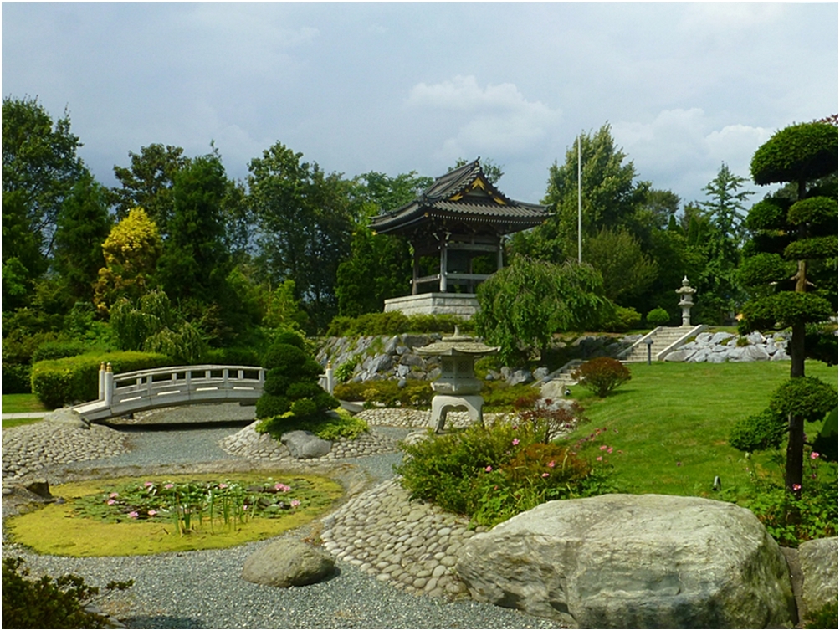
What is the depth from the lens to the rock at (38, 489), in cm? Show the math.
Edges: (25, 486), (49, 486)
Real size across the view ≈ 31.1 cm
Size in pixels = 49 − 25 = 24 px
Focal length ≈ 730 px
Distance from the camera = focal length × real size / size in pixels = 730 × 31.1 / 24 = 946.0 cm
